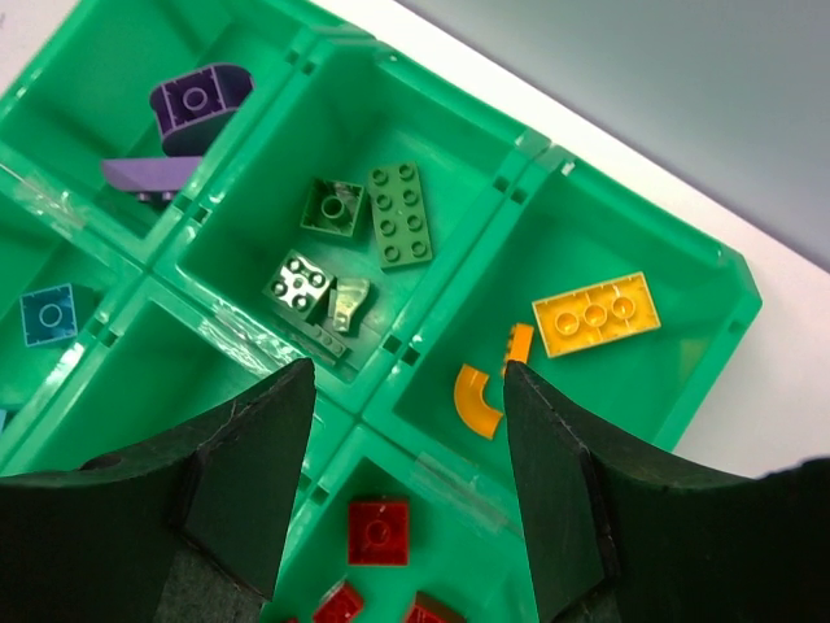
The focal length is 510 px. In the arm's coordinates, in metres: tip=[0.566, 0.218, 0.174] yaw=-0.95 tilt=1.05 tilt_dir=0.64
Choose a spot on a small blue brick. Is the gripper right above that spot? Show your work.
Small blue brick: pixel (56, 312)
Where the gripper would land: (424, 384)
Offset right in the image ≈ -0.221 m
Offset up in the image ≈ 0.043 m
Image right, in the arm's axes = (cos(yaw), sin(yaw)) = (cos(-0.95), sin(-0.95)) = (0.582, -0.813)
Image up, in the arm's axes = (-sin(yaw), cos(yaw)) = (0.813, 0.582)
Move = offset right × image right + offset up × image up = -0.221 × (0.582, -0.813) + 0.043 × (0.813, 0.582) = (-0.094, 0.205) m
New position = tip + move = (0.566, 0.218) + (-0.094, 0.205) = (0.472, 0.423) m
Length of the move = √((-0.094)² + 0.205²) = 0.226 m
Lined up (within 0.02 m)? 0.226 ≥ 0.02, so no
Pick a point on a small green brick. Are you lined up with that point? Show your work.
Small green brick: pixel (398, 213)
Where the gripper would land: (424, 384)
Offset right in the image ≈ -0.017 m
Offset up in the image ≈ 0.101 m
Image right, in the arm's axes = (cos(yaw), sin(yaw)) = (cos(-0.95), sin(-0.95)) = (0.582, -0.813)
Image up, in the arm's axes = (-sin(yaw), cos(yaw)) = (0.813, 0.582)
Move = offset right × image right + offset up × image up = -0.017 × (0.582, -0.813) + 0.101 × (0.813, 0.582) = (0.072, 0.073) m
New position = tip + move = (0.566, 0.218) + (0.072, 0.073) = (0.638, 0.291) m
Length of the move = √(0.072² + 0.073²) = 0.103 m
Lined up (within 0.02 m)? 0.103 ≥ 0.02, so no
